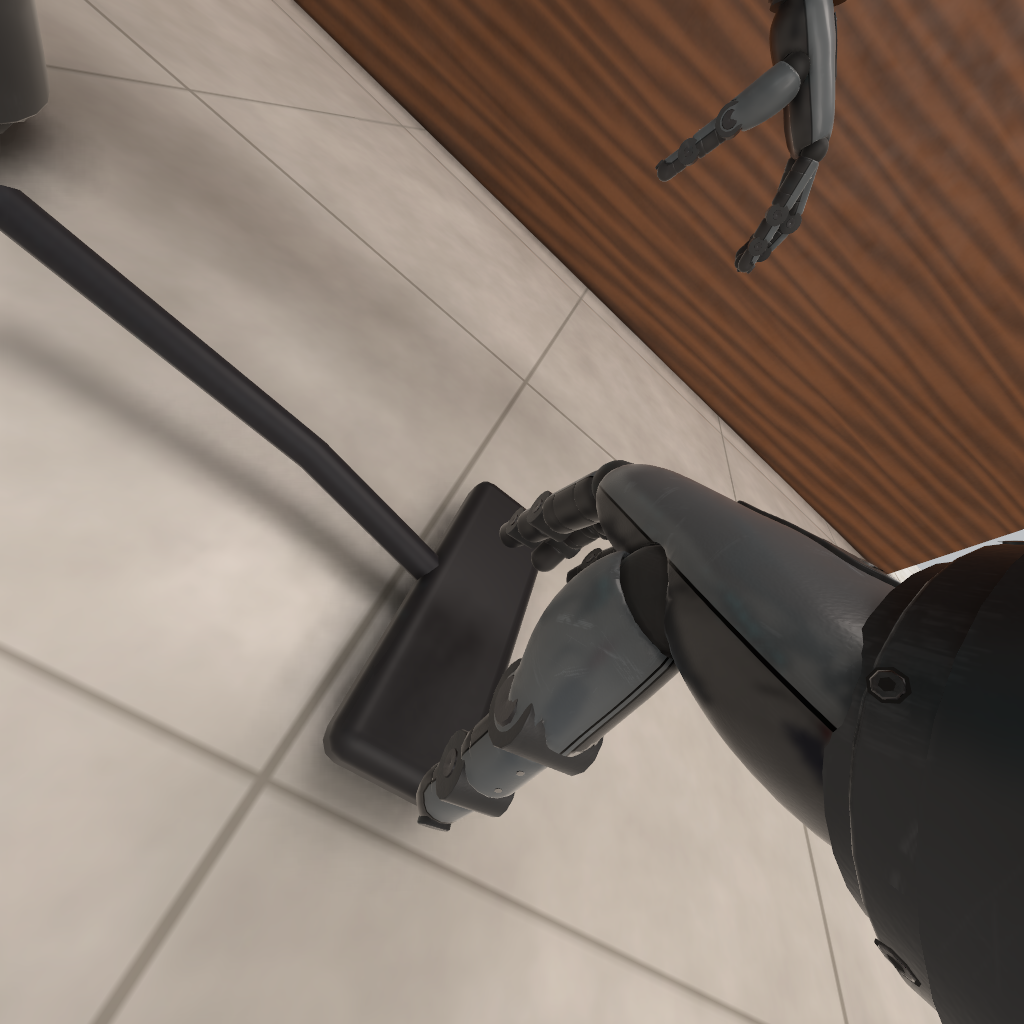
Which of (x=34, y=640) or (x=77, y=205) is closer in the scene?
(x=34, y=640)

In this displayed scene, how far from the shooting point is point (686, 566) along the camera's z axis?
7.4cm

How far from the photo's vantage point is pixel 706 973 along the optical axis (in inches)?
10.70

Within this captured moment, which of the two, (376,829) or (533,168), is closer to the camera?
(376,829)

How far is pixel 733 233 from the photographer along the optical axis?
2.768ft

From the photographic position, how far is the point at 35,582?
18.3cm

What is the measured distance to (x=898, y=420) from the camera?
97.6 centimetres

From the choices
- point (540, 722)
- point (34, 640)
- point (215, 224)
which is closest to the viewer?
point (540, 722)

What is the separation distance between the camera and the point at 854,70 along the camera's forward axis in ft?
2.193

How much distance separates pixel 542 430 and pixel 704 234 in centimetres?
71.6

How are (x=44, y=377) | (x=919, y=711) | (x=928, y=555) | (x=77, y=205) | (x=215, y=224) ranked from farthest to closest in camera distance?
(x=928, y=555) → (x=215, y=224) → (x=77, y=205) → (x=44, y=377) → (x=919, y=711)

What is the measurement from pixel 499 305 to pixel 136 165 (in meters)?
0.426

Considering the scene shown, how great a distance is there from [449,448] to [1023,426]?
4.467ft

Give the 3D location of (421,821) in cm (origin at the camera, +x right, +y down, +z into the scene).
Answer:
(-2.8, 9.7, 12.3)

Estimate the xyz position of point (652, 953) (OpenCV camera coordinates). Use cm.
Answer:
(9.2, 29.0, 25.8)

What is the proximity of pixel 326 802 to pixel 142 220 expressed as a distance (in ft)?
1.490

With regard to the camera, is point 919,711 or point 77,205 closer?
point 919,711

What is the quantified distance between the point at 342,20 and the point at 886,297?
127.5 centimetres

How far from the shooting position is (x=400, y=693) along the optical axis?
20.4 cm

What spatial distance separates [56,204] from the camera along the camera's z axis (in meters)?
0.284

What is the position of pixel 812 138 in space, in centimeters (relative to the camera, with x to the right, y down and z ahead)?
(24.9, -30.9, 32.5)

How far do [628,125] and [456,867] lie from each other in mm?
1157

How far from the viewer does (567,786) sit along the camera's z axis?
283mm
